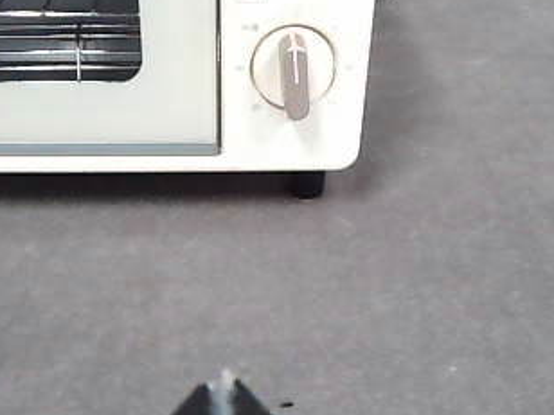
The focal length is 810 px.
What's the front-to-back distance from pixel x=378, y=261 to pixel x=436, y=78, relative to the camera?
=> Around 0.187m, I think.
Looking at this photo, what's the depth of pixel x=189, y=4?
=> I'd estimate 0.341m.
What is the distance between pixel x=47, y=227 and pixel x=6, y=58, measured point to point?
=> Estimated: 0.080m.
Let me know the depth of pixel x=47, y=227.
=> Estimated at 0.378m.
